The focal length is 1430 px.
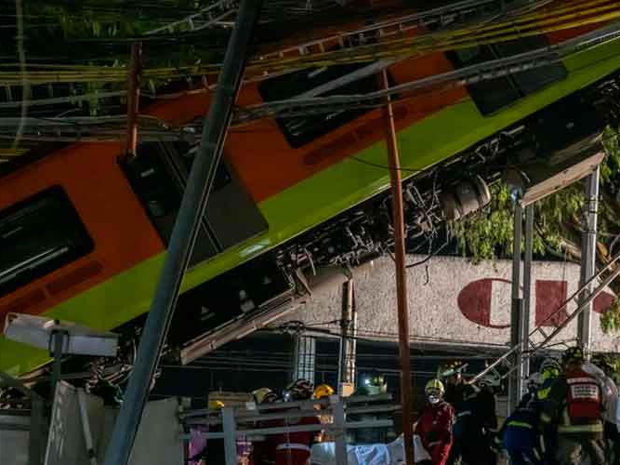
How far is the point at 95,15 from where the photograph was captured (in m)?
9.43

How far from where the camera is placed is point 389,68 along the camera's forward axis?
33.3ft

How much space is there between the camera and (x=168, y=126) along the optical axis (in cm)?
996

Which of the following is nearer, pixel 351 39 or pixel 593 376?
pixel 351 39

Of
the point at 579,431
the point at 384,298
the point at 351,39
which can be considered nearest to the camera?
the point at 351,39

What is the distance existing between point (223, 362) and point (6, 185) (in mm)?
16910

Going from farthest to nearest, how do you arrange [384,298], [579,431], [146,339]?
[384,298]
[579,431]
[146,339]

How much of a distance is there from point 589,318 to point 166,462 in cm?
738

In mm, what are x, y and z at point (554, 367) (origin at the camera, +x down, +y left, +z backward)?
(1251, -2260, -13218)

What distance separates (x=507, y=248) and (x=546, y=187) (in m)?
12.0

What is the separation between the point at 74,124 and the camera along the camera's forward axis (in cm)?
977

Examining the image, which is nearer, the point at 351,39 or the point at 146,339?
the point at 146,339

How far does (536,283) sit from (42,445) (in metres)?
13.9

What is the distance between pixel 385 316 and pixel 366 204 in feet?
39.6

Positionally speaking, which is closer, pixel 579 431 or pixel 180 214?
pixel 180 214

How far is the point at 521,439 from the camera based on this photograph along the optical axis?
40.8 ft

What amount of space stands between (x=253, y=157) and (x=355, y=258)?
2.22 metres

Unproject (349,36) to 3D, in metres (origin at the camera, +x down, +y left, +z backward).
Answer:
(-1.29, -0.26, -9.43)

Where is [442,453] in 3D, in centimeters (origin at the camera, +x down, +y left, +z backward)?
(201, -121, -1306)

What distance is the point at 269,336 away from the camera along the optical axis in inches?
1135

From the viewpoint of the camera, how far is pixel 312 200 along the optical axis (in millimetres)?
10439

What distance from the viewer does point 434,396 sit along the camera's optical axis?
45.4 ft

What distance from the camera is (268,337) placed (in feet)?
95.0
